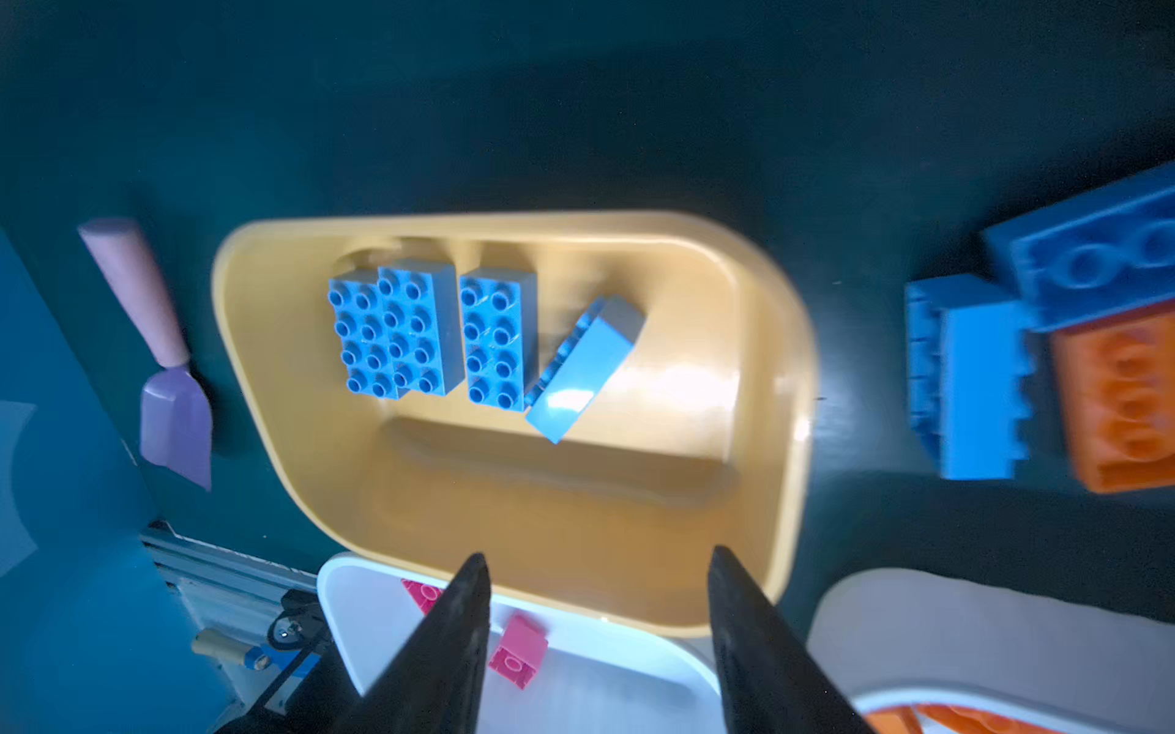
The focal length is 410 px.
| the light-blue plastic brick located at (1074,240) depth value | 0.128 m |
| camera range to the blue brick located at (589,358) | 0.179 m |
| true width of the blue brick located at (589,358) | 0.025 m |
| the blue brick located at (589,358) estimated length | 0.072 m |
